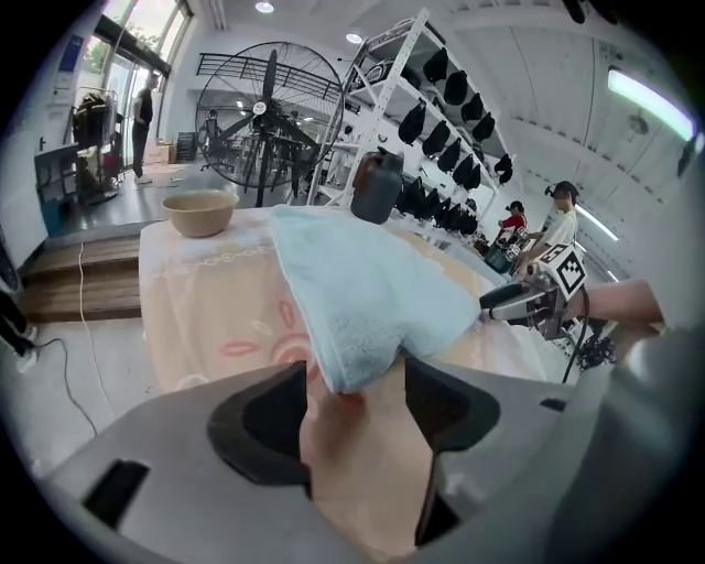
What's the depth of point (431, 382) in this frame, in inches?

2.4 inches

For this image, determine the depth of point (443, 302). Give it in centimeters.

18.3 centimeters

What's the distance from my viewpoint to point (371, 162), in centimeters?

41.1 centimeters

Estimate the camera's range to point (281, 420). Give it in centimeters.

5.5 centimeters

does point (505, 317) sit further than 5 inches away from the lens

Yes

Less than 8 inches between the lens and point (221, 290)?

Yes

